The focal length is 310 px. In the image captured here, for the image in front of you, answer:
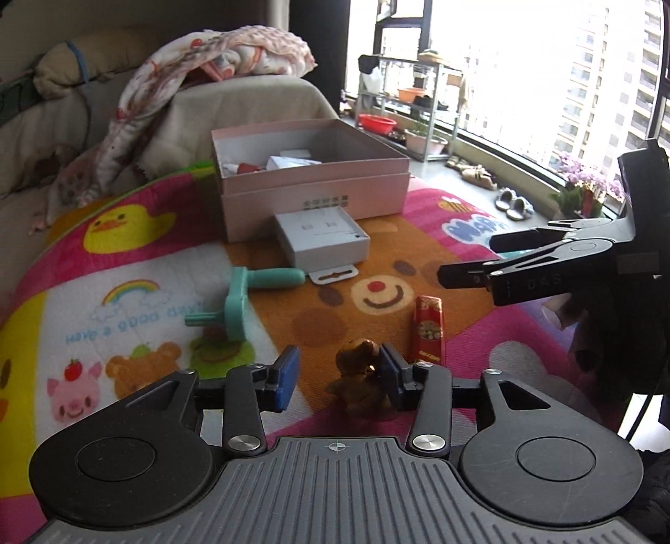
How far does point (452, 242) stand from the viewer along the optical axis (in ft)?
1.01

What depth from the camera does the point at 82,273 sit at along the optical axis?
232 mm

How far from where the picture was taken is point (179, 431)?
59 mm

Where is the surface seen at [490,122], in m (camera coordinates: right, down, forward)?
(1.213, -1.202, 2.021)

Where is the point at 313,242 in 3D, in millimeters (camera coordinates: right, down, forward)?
(-18, -27, 250)

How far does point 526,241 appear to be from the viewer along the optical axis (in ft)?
0.82

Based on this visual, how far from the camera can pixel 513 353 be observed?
0.654ft

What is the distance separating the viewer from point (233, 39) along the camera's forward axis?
384mm

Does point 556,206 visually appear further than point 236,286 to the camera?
Yes

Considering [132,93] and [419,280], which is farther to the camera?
[132,93]

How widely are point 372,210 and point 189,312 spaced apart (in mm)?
212

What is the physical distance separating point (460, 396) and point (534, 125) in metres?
2.48

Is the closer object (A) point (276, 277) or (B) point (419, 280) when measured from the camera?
(A) point (276, 277)

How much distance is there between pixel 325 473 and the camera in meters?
0.05

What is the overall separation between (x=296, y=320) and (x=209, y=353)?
66 mm

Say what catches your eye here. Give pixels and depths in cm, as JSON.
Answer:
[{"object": "play mat", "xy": [481, 334], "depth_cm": 21.5}, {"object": "open pink box", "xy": [314, 188], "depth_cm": 28.7}]

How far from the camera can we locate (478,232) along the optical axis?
327 millimetres

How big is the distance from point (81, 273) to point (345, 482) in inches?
12.28
